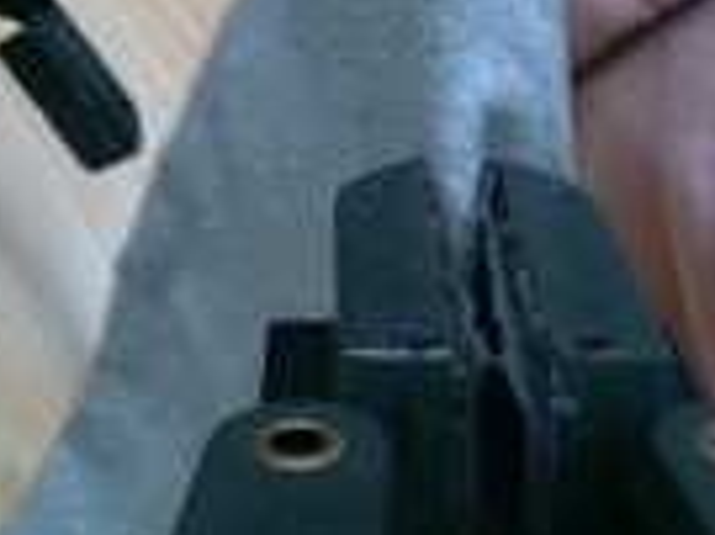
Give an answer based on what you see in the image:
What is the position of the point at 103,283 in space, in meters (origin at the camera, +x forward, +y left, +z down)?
(0.359, 0.079, 0.005)

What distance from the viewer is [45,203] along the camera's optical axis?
0.377m

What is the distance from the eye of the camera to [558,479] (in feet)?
0.251

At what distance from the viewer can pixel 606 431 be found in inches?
2.98

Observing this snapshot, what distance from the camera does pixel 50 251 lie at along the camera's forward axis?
366 millimetres

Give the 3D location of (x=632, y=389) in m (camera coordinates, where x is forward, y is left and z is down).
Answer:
(0.075, -0.018, 0.008)

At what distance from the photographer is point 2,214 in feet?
1.225

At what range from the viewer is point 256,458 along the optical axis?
69mm

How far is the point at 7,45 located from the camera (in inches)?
10.64

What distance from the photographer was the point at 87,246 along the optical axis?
0.367m

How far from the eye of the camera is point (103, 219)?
374 mm
